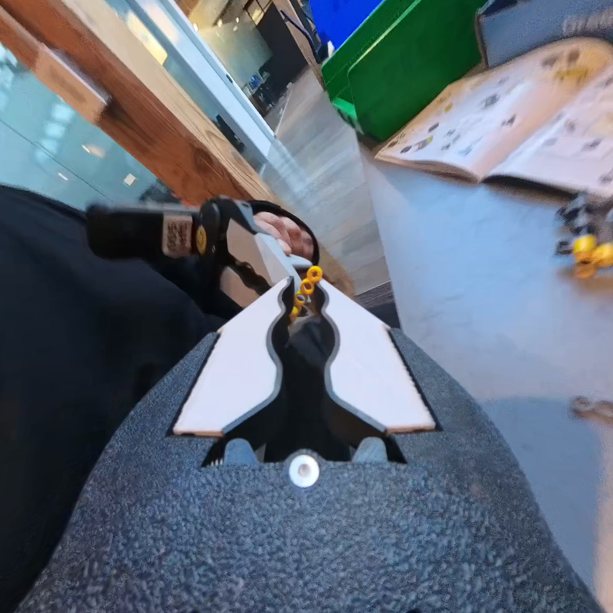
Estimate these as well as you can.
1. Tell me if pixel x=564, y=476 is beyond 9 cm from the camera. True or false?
true
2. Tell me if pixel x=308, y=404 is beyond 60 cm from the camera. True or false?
false
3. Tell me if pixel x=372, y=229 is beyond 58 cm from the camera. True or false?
true
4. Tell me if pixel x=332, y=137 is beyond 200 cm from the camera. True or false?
true
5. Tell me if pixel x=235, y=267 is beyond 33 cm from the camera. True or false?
false
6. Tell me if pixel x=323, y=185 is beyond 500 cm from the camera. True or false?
false
